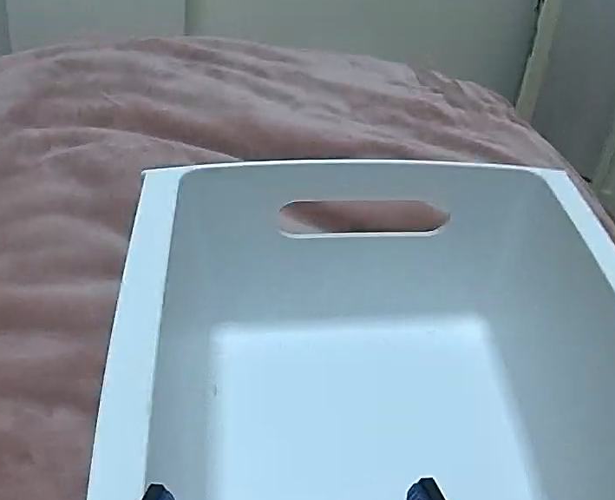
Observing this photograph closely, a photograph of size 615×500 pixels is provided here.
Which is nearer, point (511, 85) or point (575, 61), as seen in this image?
point (511, 85)

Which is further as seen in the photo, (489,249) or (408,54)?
(408,54)

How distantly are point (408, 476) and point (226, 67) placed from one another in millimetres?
418

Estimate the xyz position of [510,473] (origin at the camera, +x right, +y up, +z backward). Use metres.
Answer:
(0.094, -0.098, -0.215)

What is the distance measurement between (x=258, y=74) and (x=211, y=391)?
34.8 centimetres

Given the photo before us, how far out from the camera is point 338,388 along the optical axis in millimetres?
247

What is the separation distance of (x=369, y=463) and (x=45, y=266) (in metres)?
0.211

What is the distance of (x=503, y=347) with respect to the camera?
0.261 m

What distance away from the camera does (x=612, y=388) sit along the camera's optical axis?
0.166m

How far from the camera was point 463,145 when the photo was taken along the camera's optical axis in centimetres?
39.7

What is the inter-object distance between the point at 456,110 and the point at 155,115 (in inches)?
10.06

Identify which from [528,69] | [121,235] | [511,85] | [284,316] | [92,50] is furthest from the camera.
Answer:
[511,85]

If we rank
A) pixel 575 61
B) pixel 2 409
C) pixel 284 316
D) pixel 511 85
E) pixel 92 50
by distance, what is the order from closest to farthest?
1. pixel 2 409
2. pixel 284 316
3. pixel 92 50
4. pixel 511 85
5. pixel 575 61

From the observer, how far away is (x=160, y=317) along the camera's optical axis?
0.153m

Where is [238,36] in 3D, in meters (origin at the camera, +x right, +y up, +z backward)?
(-0.152, 0.501, -1.160)

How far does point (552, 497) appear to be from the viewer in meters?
0.198

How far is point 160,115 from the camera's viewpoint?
407mm

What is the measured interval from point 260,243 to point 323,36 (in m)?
1.093

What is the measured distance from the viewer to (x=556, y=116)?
1.586 metres

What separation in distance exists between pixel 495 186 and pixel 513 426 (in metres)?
0.113

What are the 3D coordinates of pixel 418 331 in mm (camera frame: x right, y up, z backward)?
(59, -42, -274)

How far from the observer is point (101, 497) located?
0.353 ft

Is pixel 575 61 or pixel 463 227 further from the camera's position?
pixel 575 61
